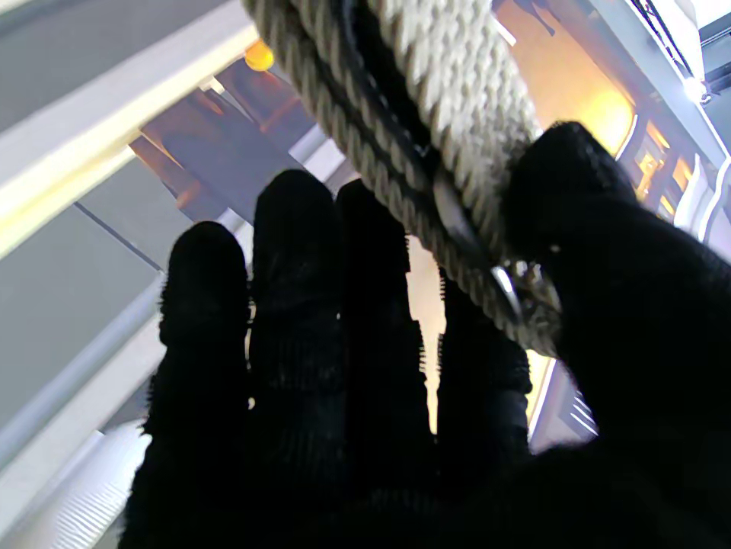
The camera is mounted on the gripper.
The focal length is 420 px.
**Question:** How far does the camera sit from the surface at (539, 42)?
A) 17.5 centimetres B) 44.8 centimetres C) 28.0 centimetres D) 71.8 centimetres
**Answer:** D) 71.8 centimetres

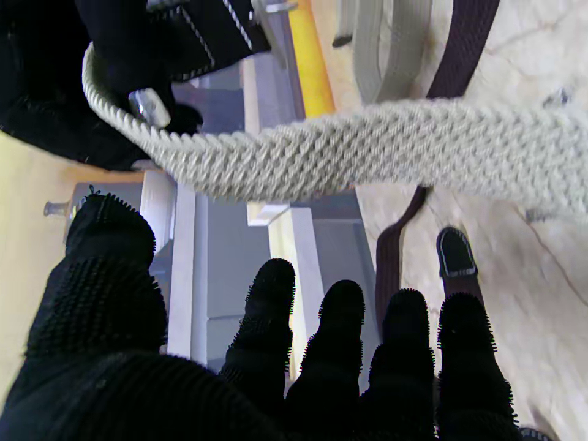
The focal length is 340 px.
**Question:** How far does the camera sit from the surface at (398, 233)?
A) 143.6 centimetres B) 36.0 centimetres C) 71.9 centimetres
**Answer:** B) 36.0 centimetres

